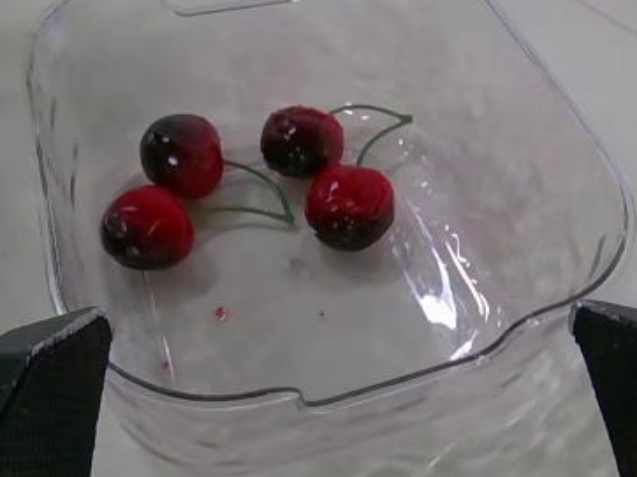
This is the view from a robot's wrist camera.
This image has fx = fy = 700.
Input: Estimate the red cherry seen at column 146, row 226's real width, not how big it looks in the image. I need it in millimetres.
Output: about 30 mm
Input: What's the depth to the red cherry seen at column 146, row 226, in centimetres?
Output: about 23.1 cm
